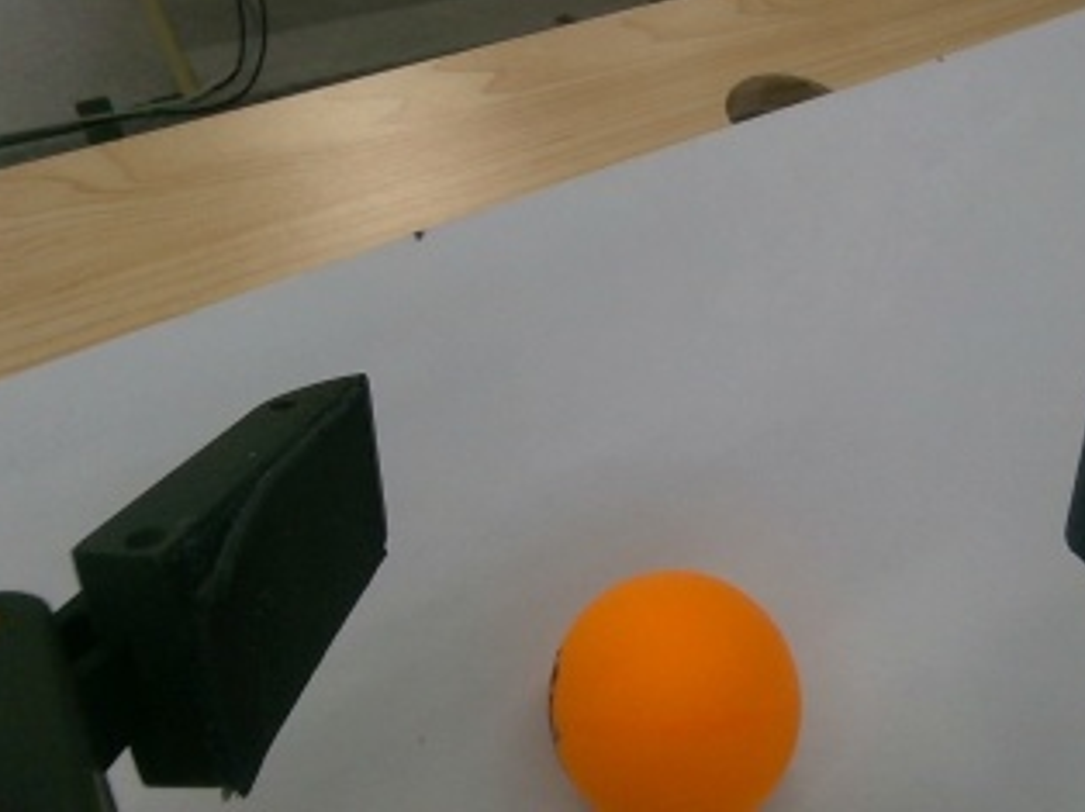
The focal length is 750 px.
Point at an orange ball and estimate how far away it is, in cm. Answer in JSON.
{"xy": [675, 689], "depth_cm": 10.9}
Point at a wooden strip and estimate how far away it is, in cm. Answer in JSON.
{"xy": [77, 247], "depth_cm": 21.4}
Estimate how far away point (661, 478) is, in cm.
16.7
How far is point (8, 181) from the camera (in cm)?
22.5
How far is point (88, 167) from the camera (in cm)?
23.2
